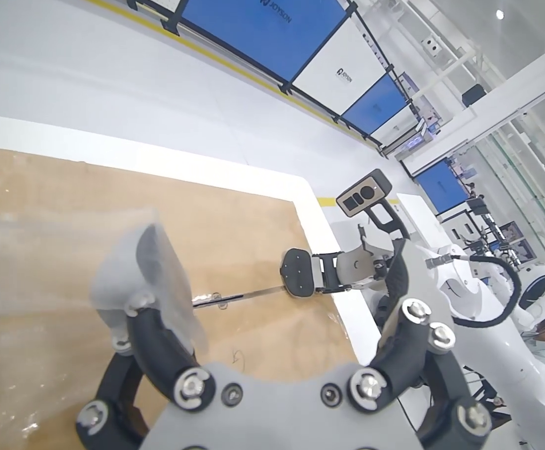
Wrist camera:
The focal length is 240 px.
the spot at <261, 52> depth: 2.36 m
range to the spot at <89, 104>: 1.09 m
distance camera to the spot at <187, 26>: 1.94 m
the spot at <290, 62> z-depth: 2.59 m
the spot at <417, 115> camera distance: 4.35 m
